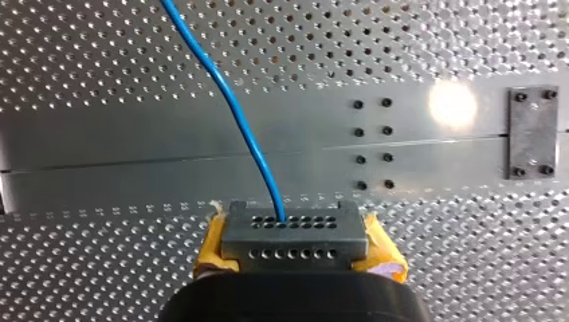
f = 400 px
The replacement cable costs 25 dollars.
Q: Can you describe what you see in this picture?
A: I see a grey metal surface full of small holes with a smooth band across it, a blue cable, and a dark gripper with yellow material on both sides at the bottom.
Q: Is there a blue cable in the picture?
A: Yes, there is a blue cable in view.
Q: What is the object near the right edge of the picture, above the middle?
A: A small metal plate with dark bolts
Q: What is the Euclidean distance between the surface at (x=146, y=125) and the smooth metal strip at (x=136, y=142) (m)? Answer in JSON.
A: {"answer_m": 0.024}
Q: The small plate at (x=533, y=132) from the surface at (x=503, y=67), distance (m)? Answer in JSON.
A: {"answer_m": 0.076}
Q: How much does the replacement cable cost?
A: The replacement cable costs 25 dollars.
